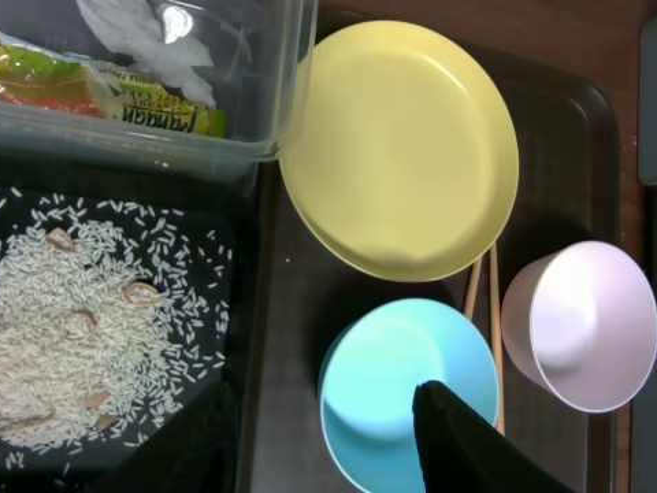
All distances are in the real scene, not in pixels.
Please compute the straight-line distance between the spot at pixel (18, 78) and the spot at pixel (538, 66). 37.1 centimeters.
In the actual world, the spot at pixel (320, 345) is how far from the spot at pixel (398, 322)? 5.8 centimeters.
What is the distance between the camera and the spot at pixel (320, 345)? 29.9 centimeters.
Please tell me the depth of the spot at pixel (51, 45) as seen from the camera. 25.9 centimeters.
